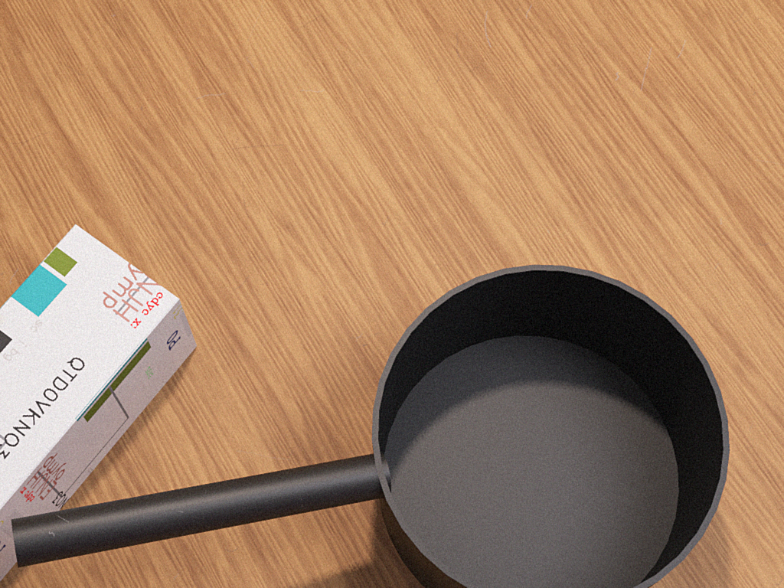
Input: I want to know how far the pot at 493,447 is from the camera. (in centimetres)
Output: 74.4cm
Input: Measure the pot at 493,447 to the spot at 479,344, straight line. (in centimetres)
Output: 5.9cm
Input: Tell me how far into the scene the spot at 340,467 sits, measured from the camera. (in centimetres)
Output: 64.4cm
